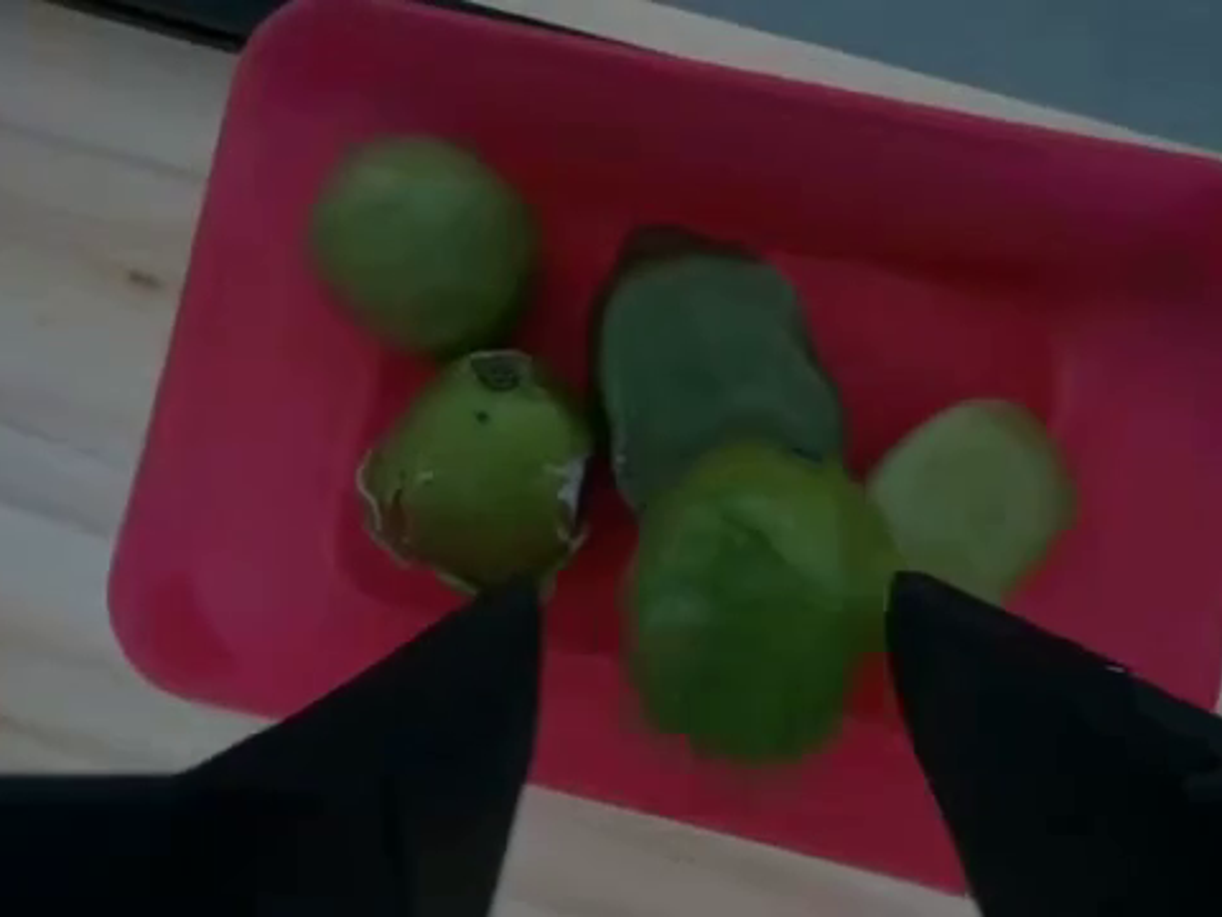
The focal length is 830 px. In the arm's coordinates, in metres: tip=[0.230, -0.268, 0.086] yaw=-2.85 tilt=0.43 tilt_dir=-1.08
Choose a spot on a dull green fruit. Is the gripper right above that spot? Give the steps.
Dull green fruit: pixel (971, 482)
Going straight down, the gripper lands at: (727, 596)
Error right in the picture ≈ 0.046 m
Error up in the picture ≈ 0.018 m
Picture right, in the arm's axes = (cos(yaw), sin(yaw)) = (cos(-2.85), sin(-2.85)) = (-0.958, -0.287)
Picture up, in the arm's axes = (-sin(yaw), cos(yaw)) = (0.287, -0.958)
Move = error right · picture right + error up · picture up = 0.046 · (-0.958, -0.287) + 0.018 · (0.287, -0.958) = (-0.039, -0.030) m
Goal = tip + move = (0.230, -0.268) + (-0.039, -0.030) = (0.191, -0.298) m
Length of the move = √((-0.039)² + (-0.030)²) = 0.049 m
Lined up (within 0.02 m)? 0.049 ≥ 0.02, so no
